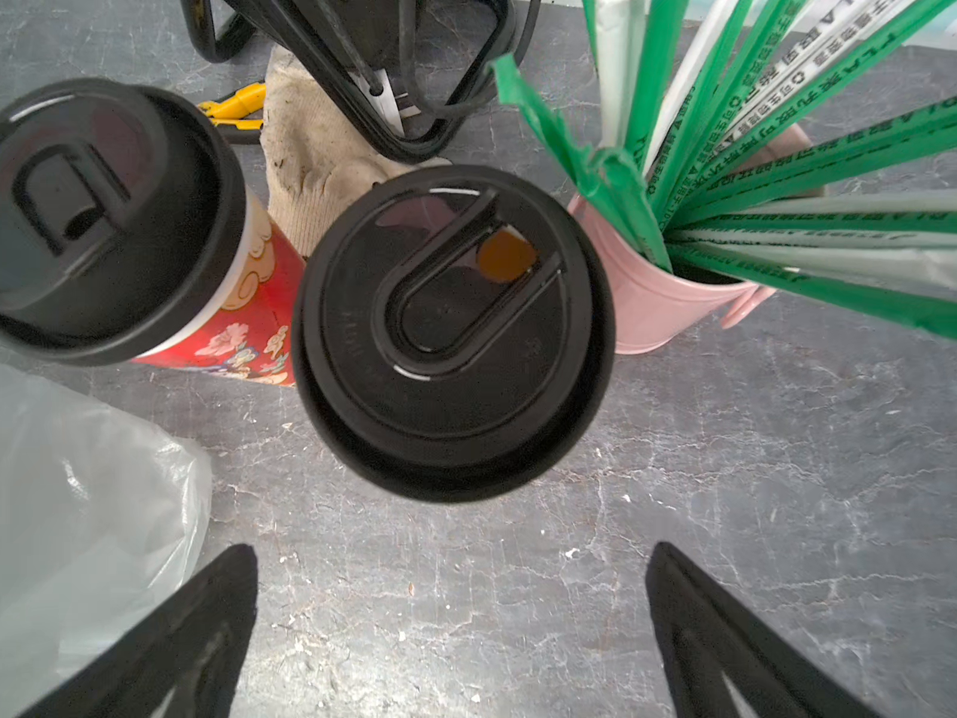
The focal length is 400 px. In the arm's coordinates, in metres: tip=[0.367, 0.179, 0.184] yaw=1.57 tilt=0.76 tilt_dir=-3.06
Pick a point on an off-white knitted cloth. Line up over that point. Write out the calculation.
Off-white knitted cloth: at (323, 166)
Where the gripper would land: (473, 516)
Gap right in the image ≈ -0.117 m
Gap up in the image ≈ 0.244 m
Image right, in the arm's axes = (cos(yaw), sin(yaw)) = (cos(1.57), sin(1.57)) = (0.001, 1.000)
Image up, in the arm's axes = (-sin(yaw), cos(yaw)) = (-1.000, 0.001)
Move = gap right × image right + gap up × image up = -0.117 × (0.001, 1.000) + 0.244 × (-1.000, 0.001) = (-0.244, -0.117) m
Target = tip + move = (0.367, 0.179) + (-0.244, -0.117) = (0.123, 0.062) m
Distance to move = √((-0.244)² + (-0.117)²) = 0.271 m
Lined up already (within 0.02 m)? 0.271 ≥ 0.02, so no
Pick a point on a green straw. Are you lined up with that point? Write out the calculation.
Green straw: at (662, 28)
Where the gripper would land: (473, 516)
Gap right in the image ≈ 0.050 m
Gap up in the image ≈ 0.114 m
Image right, in the arm's axes = (cos(yaw), sin(yaw)) = (cos(1.57), sin(1.57)) = (0.001, 1.000)
Image up, in the arm's axes = (-sin(yaw), cos(yaw)) = (-1.000, 0.001)
Move = gap right × image right + gap up × image up = 0.050 × (0.001, 1.000) + 0.114 × (-1.000, 0.001) = (-0.114, 0.050) m
Target = tip + move = (0.367, 0.179) + (-0.114, 0.050) = (0.253, 0.229) m
Distance to move = √((-0.114)² + 0.050²) = 0.124 m
Lined up (within 0.02 m)? 0.124 ≥ 0.02, so no
